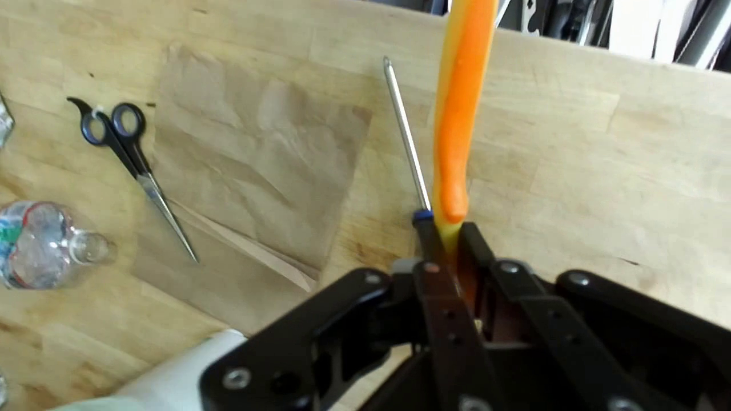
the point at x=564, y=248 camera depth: 10.5 in
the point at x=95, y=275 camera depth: 15.4 in
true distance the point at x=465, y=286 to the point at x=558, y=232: 5.6 in
